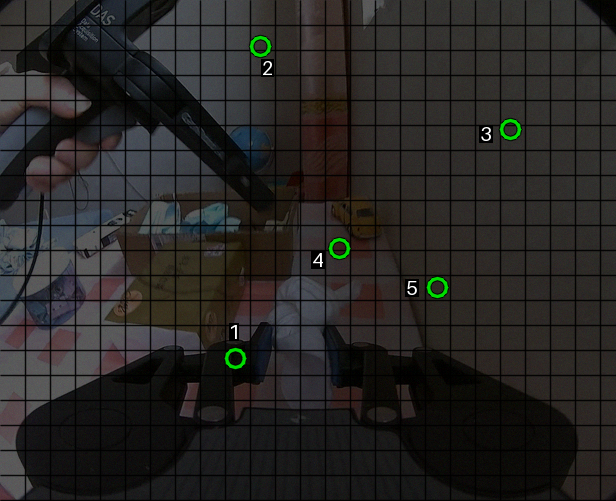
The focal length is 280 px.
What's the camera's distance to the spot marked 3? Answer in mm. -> ~109 mm
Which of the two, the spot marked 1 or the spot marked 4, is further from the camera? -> the spot marked 4
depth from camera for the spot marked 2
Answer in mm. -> ~991 mm
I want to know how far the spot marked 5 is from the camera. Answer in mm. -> ~227 mm
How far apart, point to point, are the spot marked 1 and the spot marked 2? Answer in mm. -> ~1345 mm
